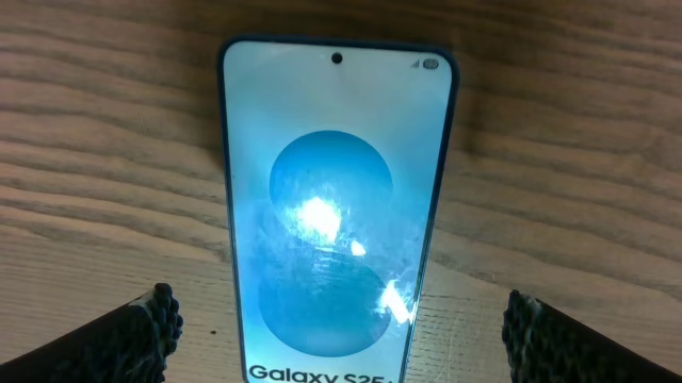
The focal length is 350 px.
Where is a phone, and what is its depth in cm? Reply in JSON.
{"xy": [337, 106], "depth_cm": 11.0}
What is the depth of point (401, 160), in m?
0.116
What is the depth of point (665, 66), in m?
0.110
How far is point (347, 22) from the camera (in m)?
0.108
